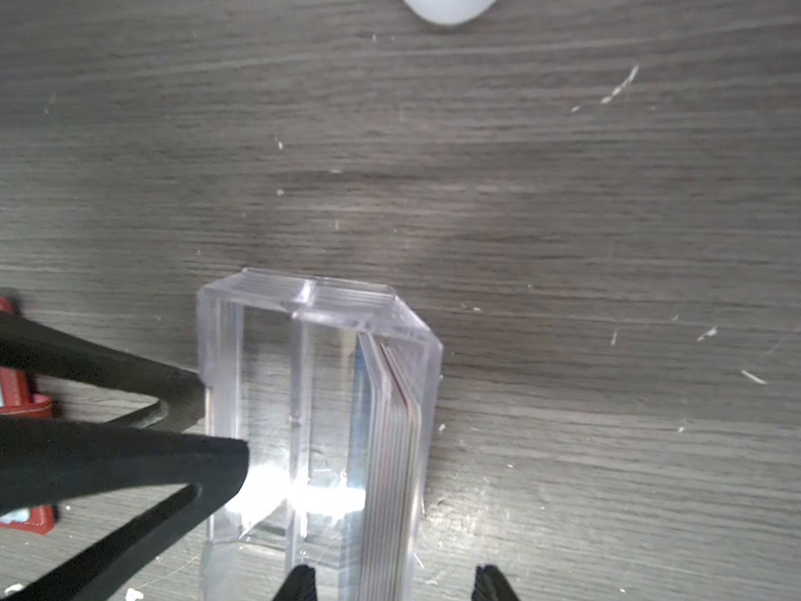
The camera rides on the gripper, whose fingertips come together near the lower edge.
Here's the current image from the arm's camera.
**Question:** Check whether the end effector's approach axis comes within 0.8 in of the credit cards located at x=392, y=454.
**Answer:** No

